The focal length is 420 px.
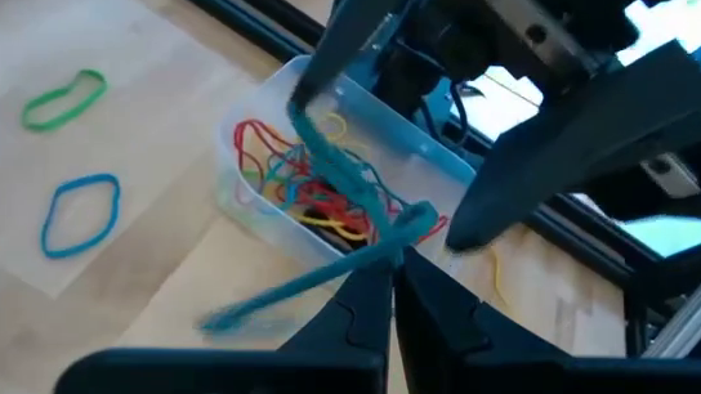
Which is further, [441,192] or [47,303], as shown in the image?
[441,192]

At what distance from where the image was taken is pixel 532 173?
0.10 metres

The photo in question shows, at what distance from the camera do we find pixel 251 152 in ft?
1.15

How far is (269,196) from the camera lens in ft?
1.14

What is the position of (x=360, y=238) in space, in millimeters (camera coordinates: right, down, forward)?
(8, 34, 343)

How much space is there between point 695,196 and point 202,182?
0.31 meters

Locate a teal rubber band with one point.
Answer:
(334,169)

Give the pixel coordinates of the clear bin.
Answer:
(442, 152)

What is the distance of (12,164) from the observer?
0.29m

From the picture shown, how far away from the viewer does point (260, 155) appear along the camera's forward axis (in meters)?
0.35

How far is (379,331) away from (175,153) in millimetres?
328

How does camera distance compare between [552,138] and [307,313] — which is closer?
[552,138]

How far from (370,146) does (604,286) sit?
1.034 ft

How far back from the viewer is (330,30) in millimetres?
96

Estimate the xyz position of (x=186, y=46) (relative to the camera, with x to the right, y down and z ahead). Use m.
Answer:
(-0.166, -0.152, 0.414)

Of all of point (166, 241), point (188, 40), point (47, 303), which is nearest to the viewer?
point (47, 303)

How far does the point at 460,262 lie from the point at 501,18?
1.016 ft

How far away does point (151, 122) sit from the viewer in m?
0.35

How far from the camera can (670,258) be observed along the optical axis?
1.509ft
